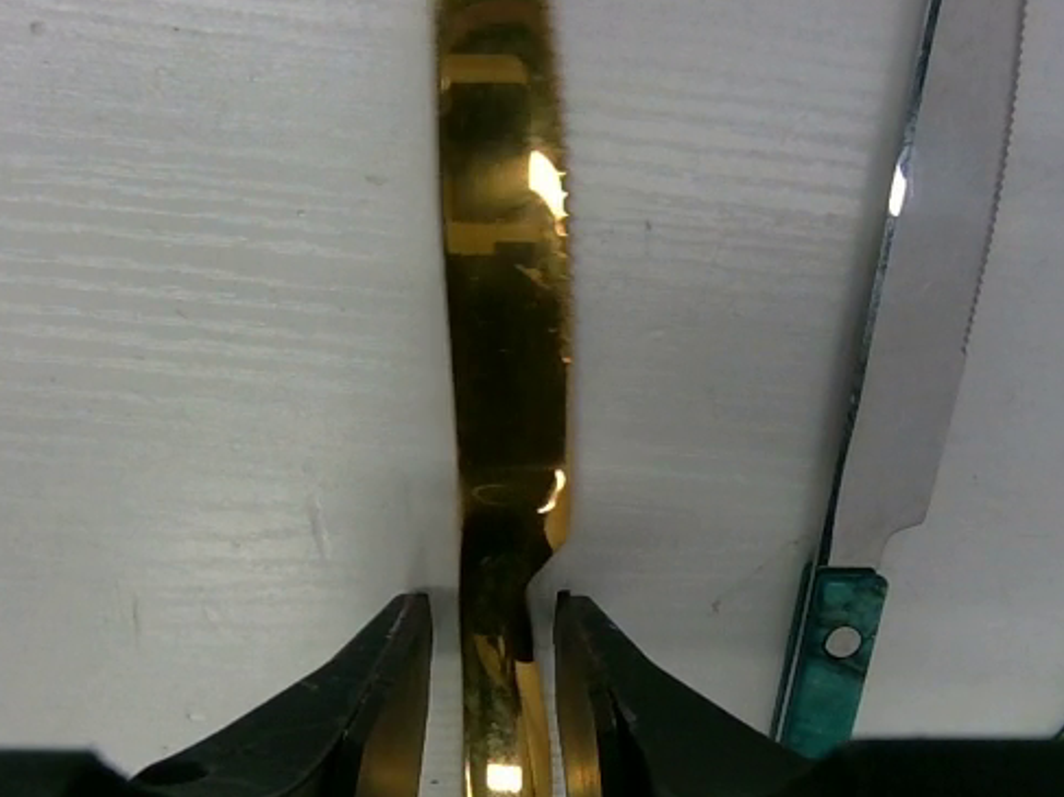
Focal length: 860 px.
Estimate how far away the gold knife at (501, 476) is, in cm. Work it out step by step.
True size ~ 1.8 cm
Edge pixels: (459, 478), (568, 474)
Size in the image = sqrt((568 - 459)**2 + (478 - 474)**2) = 109 px
Distance from the camera = focal length * true size / size in the image = 860 * 1.8 / 109 = 14.2 cm
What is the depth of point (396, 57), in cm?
11.8
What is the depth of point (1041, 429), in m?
0.141
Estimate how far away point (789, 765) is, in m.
0.074
